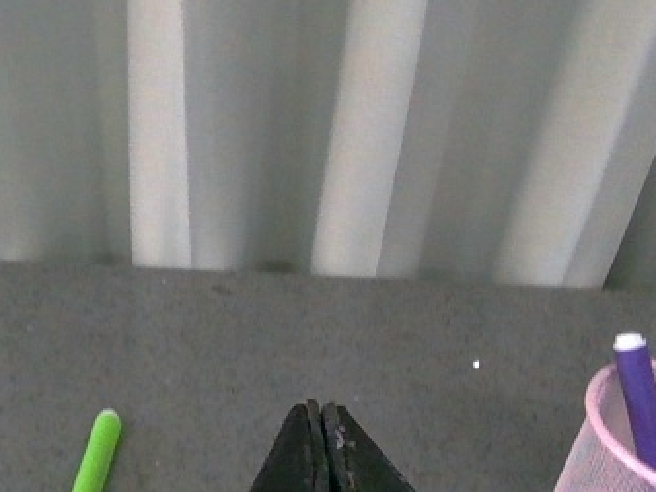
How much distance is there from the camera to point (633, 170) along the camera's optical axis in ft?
1.98

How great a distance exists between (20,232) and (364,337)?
276 mm

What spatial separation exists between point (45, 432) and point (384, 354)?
23.4 centimetres

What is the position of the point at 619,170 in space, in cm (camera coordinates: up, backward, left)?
(5.5, -59.6, -21.1)

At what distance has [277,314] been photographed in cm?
57.3

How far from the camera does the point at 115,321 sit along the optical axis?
1.767 ft

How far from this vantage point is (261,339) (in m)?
0.55

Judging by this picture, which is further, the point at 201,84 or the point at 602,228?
the point at 602,228

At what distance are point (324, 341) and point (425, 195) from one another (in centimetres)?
14.2

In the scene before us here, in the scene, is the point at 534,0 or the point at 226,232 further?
the point at 226,232

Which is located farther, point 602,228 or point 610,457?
point 602,228

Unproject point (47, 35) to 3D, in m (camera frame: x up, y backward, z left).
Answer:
(0.147, -0.527, 0.195)

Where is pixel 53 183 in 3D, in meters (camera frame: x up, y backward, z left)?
(0.049, -0.588, 0.214)

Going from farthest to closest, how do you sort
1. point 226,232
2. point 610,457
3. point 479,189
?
point 479,189
point 226,232
point 610,457

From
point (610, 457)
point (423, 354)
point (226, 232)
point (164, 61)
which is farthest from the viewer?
point (226, 232)

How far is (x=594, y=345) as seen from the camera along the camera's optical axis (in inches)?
23.27

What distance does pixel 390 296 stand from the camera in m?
0.61

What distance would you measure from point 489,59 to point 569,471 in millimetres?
304

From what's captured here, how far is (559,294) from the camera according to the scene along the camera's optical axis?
0.65 metres

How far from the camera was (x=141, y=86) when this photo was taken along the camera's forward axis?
528mm

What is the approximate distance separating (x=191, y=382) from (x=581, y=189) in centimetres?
32.2

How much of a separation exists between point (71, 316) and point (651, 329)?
43.6 centimetres

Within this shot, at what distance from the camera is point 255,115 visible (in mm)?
569
